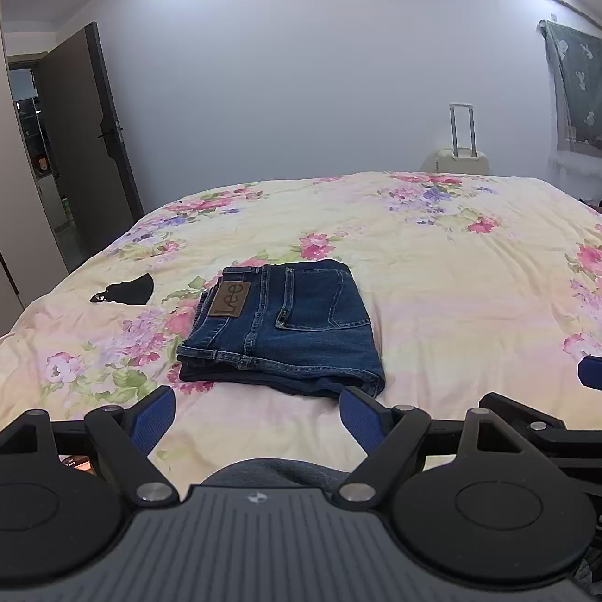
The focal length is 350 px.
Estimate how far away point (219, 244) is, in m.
0.868
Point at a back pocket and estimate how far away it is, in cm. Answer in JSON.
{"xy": [320, 299], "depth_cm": 52.9}
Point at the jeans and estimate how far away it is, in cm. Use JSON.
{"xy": [300, 335], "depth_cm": 45.9}
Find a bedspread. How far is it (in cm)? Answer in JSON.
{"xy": [490, 283], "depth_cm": 52.3}
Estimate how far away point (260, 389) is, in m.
0.433
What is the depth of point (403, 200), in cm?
93.1
